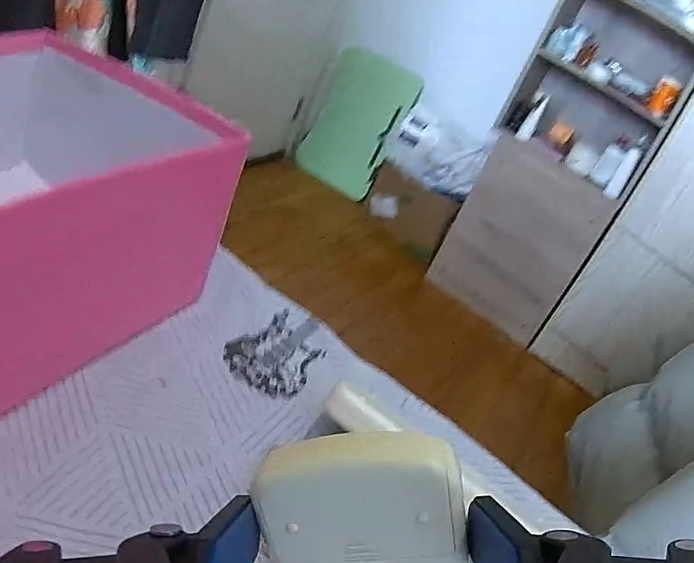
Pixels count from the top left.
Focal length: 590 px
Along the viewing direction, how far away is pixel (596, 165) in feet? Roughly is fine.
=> That's 6 ft.
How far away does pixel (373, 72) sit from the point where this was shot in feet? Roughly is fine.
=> Depth: 8 ft.
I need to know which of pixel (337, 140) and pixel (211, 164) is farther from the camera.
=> Pixel (337, 140) is the farther one.
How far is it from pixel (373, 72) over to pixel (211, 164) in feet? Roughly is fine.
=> Around 7 ft.
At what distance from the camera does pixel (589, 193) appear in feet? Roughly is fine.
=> I'd estimate 6 ft.
